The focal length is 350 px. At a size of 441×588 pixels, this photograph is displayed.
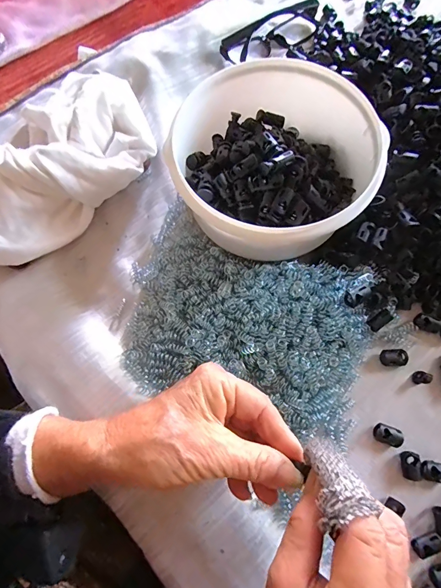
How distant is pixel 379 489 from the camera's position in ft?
0.87

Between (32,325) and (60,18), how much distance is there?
1.255 feet

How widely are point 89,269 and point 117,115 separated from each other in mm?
141

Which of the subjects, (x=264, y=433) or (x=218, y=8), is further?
(x=218, y=8)

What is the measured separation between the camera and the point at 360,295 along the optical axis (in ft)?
0.90

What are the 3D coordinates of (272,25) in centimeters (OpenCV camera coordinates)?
(6.3, -32.3, 41.6)

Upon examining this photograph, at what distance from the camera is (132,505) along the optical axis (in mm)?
251

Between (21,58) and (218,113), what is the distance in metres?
0.28

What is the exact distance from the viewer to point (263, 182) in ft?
0.87

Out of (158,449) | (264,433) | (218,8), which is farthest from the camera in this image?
(218,8)

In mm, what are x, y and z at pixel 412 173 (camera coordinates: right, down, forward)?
(161, -100, 288)

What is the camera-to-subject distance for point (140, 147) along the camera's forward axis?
1.038ft

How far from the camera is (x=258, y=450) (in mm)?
208

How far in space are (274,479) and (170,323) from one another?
5.50 inches

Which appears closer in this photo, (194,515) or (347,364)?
(194,515)

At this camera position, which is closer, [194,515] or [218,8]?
[194,515]

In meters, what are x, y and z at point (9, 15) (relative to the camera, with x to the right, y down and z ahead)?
(-0.271, -0.358, 0.443)

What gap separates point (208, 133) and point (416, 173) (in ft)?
0.60

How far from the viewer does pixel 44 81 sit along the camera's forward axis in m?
0.39

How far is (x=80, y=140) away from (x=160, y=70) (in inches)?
5.90

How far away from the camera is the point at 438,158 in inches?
11.02

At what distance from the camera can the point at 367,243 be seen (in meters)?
0.29

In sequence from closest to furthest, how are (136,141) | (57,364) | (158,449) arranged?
(158,449), (57,364), (136,141)
